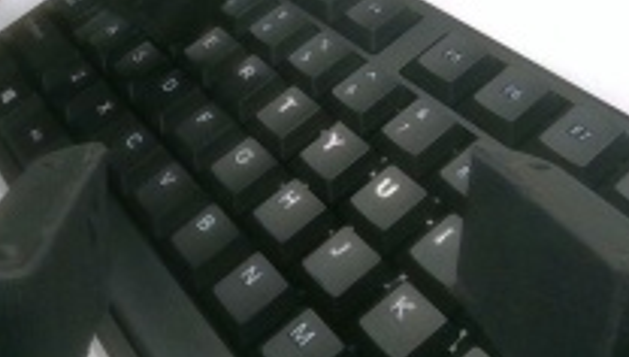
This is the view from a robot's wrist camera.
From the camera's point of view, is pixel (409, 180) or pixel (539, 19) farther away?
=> Pixel (539, 19)
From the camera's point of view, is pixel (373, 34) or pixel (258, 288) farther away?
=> Pixel (373, 34)
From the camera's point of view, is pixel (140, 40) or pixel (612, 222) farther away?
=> Pixel (140, 40)
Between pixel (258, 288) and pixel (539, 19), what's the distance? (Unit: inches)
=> Roughly 5.0 in
